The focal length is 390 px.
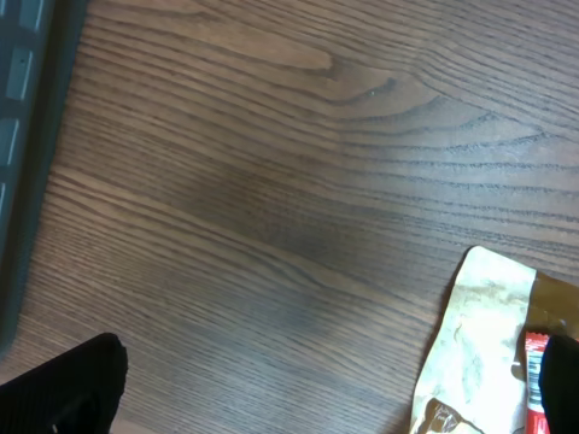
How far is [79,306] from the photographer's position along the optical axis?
0.956 ft

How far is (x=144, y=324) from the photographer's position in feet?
0.930

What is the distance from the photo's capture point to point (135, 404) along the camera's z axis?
11.59 inches

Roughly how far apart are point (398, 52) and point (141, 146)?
0.172m

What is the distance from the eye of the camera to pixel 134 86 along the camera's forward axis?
260 mm

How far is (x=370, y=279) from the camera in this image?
247 millimetres

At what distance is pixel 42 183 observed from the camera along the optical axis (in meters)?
0.280

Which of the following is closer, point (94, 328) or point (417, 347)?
point (417, 347)

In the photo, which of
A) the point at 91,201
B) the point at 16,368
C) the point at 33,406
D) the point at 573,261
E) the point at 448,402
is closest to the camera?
the point at 33,406

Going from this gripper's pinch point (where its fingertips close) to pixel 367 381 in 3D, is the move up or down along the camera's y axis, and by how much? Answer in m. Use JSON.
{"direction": "down", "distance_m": 0.076}

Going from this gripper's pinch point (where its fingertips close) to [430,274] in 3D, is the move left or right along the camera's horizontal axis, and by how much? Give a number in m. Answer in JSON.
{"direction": "right", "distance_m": 0.080}

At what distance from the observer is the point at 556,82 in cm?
21.1

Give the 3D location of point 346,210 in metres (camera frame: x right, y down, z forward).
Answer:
(0.036, -0.004, 0.244)

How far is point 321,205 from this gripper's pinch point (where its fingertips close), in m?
0.158

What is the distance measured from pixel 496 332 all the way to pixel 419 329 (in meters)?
0.047

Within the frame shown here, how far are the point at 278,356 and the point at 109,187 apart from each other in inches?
6.30

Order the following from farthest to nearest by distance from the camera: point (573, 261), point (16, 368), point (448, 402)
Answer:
point (16, 368) > point (448, 402) > point (573, 261)

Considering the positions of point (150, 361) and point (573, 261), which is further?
point (150, 361)

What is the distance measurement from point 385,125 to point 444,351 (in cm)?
14.8

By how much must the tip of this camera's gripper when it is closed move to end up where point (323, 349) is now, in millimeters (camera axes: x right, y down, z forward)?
(15, 54, 165)

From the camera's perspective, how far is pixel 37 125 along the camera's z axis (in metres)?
0.258

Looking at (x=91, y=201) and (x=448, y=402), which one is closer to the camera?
(x=448, y=402)

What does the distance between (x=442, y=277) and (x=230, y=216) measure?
0.140m

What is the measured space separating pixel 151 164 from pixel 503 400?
27.4cm

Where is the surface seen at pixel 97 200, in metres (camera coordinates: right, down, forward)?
(-0.129, -0.011, 0.276)

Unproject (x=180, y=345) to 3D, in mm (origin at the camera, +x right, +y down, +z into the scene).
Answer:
(-75, 90, 280)

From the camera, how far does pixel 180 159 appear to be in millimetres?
261
